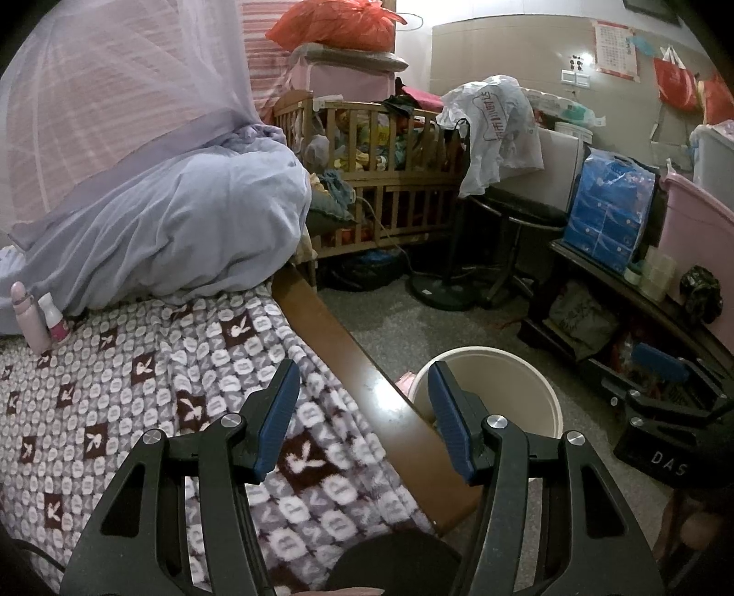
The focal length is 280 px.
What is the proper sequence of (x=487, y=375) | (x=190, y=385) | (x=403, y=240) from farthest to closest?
(x=403, y=240) > (x=487, y=375) > (x=190, y=385)

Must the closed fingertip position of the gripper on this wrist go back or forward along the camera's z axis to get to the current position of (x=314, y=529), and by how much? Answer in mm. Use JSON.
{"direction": "forward", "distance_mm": 44}

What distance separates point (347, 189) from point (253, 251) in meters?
0.675

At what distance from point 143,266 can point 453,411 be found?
493 millimetres

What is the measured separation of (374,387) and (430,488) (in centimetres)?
13.6

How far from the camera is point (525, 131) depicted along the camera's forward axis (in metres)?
0.798

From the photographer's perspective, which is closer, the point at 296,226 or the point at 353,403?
the point at 353,403

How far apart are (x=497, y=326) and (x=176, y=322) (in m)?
1.160

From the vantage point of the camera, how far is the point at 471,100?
2.521 feet

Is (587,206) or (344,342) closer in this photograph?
(344,342)

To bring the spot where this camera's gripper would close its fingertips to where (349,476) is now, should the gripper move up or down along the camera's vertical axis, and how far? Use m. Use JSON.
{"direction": "down", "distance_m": 0.122}

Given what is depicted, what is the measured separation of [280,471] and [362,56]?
1.401 m

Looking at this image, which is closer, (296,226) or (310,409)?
(310,409)

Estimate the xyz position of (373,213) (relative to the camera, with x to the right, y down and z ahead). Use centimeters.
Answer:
(4.4, -36.0, 113.9)

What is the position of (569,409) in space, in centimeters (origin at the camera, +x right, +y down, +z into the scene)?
(72.4, 38.3, 74.0)

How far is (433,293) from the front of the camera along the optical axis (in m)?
1.256

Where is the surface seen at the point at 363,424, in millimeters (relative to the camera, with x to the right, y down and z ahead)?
(0, 121, 256)

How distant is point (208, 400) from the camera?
279 mm

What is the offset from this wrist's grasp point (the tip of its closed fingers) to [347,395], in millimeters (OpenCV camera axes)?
(-15, 66, 155)

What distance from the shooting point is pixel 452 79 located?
1458 millimetres

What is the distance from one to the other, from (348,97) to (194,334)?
1198 mm

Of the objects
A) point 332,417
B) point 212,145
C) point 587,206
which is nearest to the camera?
point 332,417

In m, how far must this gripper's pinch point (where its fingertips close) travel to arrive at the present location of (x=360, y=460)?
0.141

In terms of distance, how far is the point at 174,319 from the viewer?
40.2cm

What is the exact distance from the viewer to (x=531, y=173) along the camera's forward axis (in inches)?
37.52

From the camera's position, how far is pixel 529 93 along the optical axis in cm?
82.4

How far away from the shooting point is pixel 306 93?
2.492 feet
